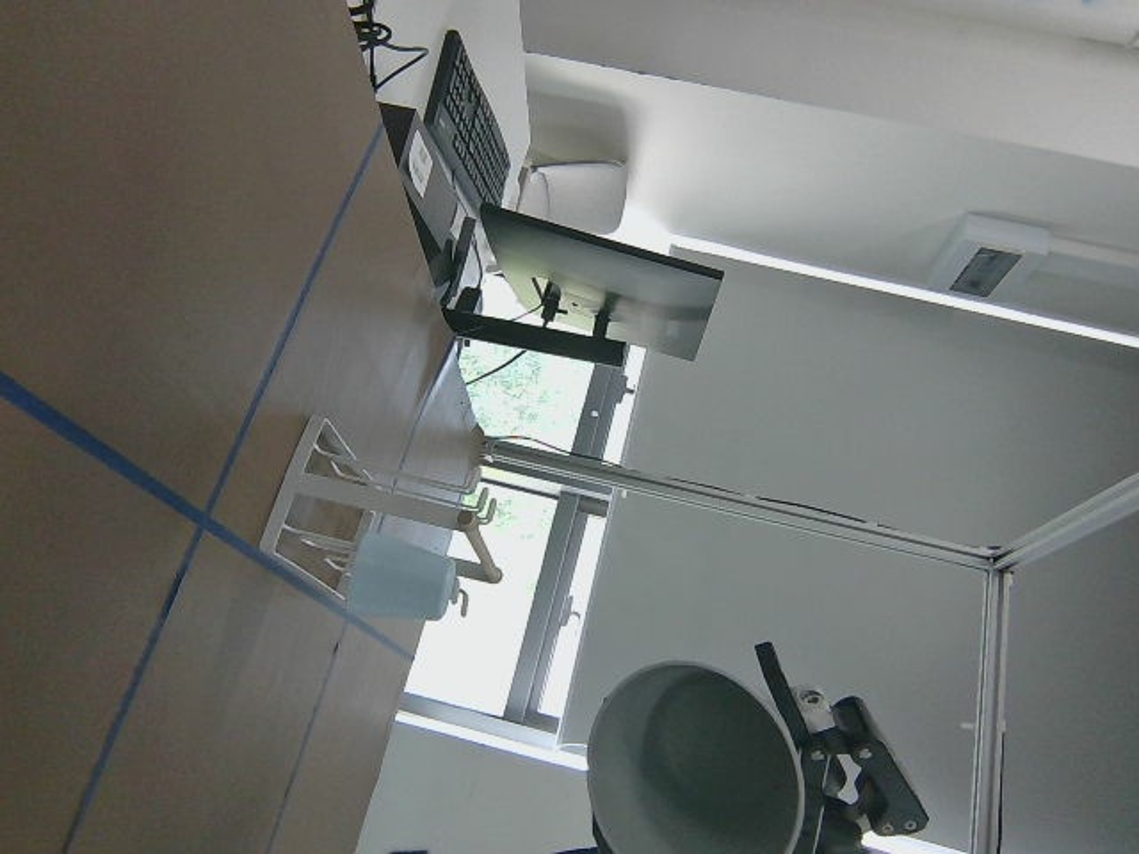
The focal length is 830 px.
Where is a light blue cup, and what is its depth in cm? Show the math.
Position in the image: (401, 579)
Endpoints: (349, 572), (457, 582)
Span in pixels = √((457 − 349)² + (582 − 572)²) = 108 px
True span ≈ 9.8 cm
Depth = focal length × true span ÷ span in pixels = 830 × 9.8 ÷ 108 = 75.3 cm
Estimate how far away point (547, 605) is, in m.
2.756
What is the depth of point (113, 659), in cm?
54.7
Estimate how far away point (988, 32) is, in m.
2.238
